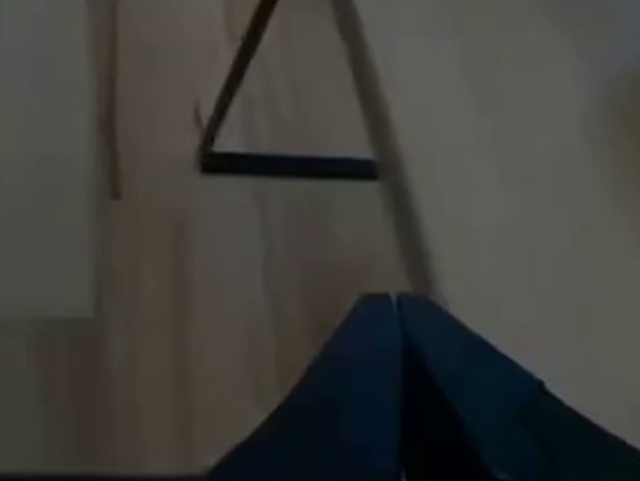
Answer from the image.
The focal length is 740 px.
<question>Let me know the depth of the spot at pixel column 238, row 254.</question>
<answer>approximately 320mm</answer>
<question>Let me know the depth of the spot at pixel column 572, row 425.</question>
<answer>approximately 67mm</answer>
<question>Let me know the depth of the spot at pixel column 395, row 445.</question>
<answer>approximately 64mm</answer>
<question>Let me know the depth of the spot at pixel column 565, row 336.</question>
<answer>approximately 168mm</answer>
